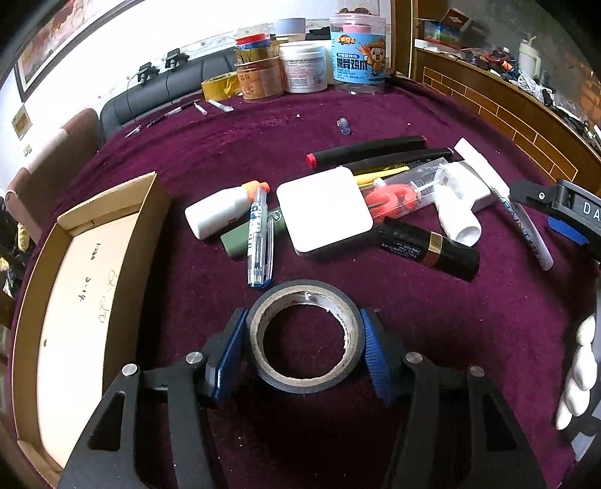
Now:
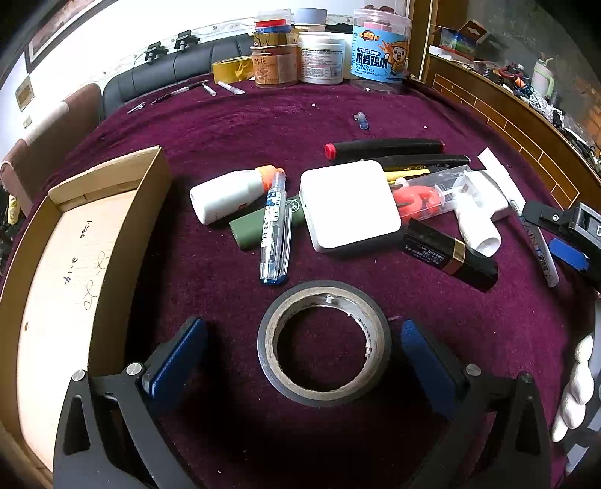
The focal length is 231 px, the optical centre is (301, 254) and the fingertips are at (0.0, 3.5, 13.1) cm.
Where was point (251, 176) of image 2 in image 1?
[237, 193]
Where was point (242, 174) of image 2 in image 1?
[229, 192]
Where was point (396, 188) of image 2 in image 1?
[370, 190]
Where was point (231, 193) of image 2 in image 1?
[221, 210]
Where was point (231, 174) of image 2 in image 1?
[220, 192]
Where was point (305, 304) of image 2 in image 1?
[287, 302]
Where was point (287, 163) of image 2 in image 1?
[272, 176]
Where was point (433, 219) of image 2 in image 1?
[412, 215]
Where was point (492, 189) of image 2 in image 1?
[473, 178]
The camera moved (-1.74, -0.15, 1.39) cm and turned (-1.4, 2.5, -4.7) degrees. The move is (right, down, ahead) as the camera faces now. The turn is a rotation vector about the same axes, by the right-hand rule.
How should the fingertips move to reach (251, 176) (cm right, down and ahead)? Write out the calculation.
In image 1: (237, 193)
Lens distortion: small
With the camera's turn undone = (237, 193) rotated by (1.4, -2.5, 4.7) degrees = (231, 181)
Parallax in x = 231 - 251 = -20 px
Pixels from centre = 231 - 301 = -70 px
Depth = (focal length × move right - pixels from centre × move ahead) / parallax = (231 × (-1.74) - (-70) × 1.39) / (-20) = (-401.94 - (-97.3)) / (-20) = -304.64 / (-20) = 15.2 cm
Right of the camera ≈ -3.5 cm
Down from the camera ≈ -5.4 cm
Offset = (right, down, depth) - fingertips = (-3.5, -5.4, 15.2) - (0.0, 3.5, 13.1) = (-3.5, -8.9, 2.1) cm
Between the fingers? no
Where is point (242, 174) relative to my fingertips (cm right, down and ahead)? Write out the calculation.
In image 1: (229, 192)
Lens distortion: small
With the camera's turn undone = (229, 192) rotated by (1.4, -2.5, 4.7) degrees = (223, 179)
Parallax in x = 223 - 242 = -19 px
Pixels from centre = 223 - 301 = -78 px
Depth = (focal length × move right - pixels from centre × move ahead) / parallax = (231 × (-1.74) - (-78) × 1.39) / (-19) = (-401.94 - (-108.42)) / (-19) = -293.52 / (-19) = 15.4 cm
Right of the camera ≈ -4.2 cm
Down from the camera ≈ -5.7 cm
Offset = (right, down, depth) - fingertips = (-4.2, -5.7, 15.4) - (0.0, 3.5, 13.1) = (-4.2, -9.2, 2.3) cm
Between the fingers? no
